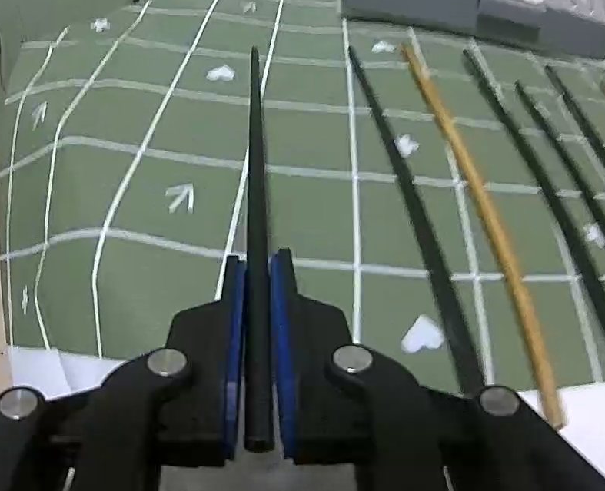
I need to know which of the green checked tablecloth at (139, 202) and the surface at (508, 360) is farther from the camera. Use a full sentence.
Between the green checked tablecloth at (139, 202) and the surface at (508, 360), the object deeper in the scene is the green checked tablecloth at (139, 202).
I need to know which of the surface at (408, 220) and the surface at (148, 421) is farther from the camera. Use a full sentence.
Between the surface at (408, 220) and the surface at (148, 421), the object deeper in the scene is the surface at (408, 220).
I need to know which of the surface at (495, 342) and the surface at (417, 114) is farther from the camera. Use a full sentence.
Between the surface at (495, 342) and the surface at (417, 114), the object deeper in the scene is the surface at (417, 114).
